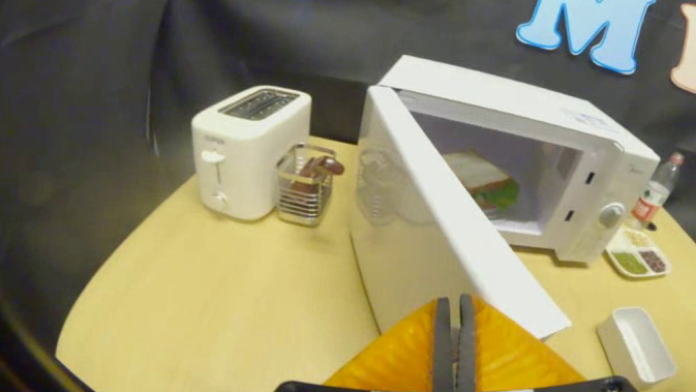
Q: How far is the surface at (410, 22) beyond the surface at (547, 219) as seen from the camera? [millimeters]
A: It's 125 millimetres farther away.
Q: Judging from the image, how far is the surface at (277, 325) from the surface at (278, 113)? [millimeters]
A: 364 millimetres or so.
Q: The surface at (410, 22) to the surface at (309, 214), how far? [millimeters]
A: 504 millimetres
Q: Guess how far the surface at (277, 325) is from the lens. [millimeters]
A: 396 millimetres from the camera.
Q: how far is it the surface at (411, 1) to the surface at (222, 336)
[millimeters]
A: I get 770 millimetres.
Q: depth of the surface at (309, 214)
[millimeters]
A: 558 millimetres.
Q: Range to the surface at (411, 1)? [millimeters]
A: Estimated at 597 millimetres.
Q: Estimate depth: the surface at (278, 113). [millimeters]
A: The surface at (278, 113) sits about 532 millimetres away.
